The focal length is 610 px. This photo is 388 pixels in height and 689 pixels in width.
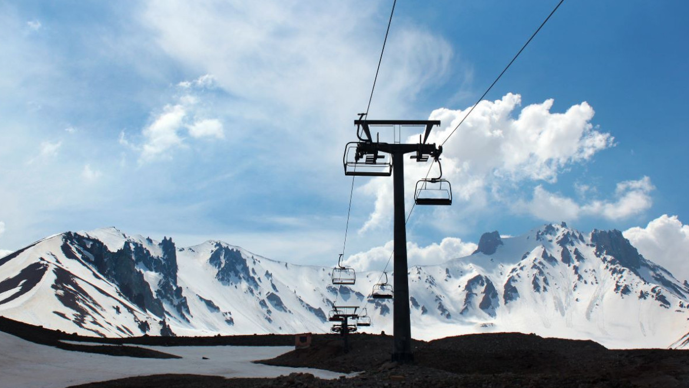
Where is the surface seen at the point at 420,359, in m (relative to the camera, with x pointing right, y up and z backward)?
(5.17, -11.23, -41.44)

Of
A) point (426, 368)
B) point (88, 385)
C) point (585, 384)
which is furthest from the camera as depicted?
point (88, 385)

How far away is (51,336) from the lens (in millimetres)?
76531

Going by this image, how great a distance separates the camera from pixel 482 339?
45.5 m

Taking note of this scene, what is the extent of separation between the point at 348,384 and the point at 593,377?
7.85 meters

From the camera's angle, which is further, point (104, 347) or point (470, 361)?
point (104, 347)

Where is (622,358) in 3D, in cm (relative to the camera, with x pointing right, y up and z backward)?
(1542, -914, -3402)

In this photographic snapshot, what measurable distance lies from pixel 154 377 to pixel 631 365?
27.6 meters

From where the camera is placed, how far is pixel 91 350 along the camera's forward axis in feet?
212

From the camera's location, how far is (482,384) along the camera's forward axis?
63.6 feet

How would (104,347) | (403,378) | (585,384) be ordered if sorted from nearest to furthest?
(585,384)
(403,378)
(104,347)

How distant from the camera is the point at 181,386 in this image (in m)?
33.6

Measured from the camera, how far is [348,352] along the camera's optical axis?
176ft

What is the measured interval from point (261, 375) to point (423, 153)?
2127 centimetres

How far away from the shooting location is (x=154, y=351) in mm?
65608

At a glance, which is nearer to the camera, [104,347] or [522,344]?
[522,344]

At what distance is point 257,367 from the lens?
164 ft

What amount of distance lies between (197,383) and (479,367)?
17001 millimetres

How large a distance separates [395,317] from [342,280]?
18.7 metres

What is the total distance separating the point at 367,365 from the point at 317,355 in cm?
1024

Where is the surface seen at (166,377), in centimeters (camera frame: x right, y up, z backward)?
(-1116, -1146, -3827)

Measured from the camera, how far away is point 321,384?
1960 centimetres

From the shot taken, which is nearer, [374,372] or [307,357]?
[374,372]
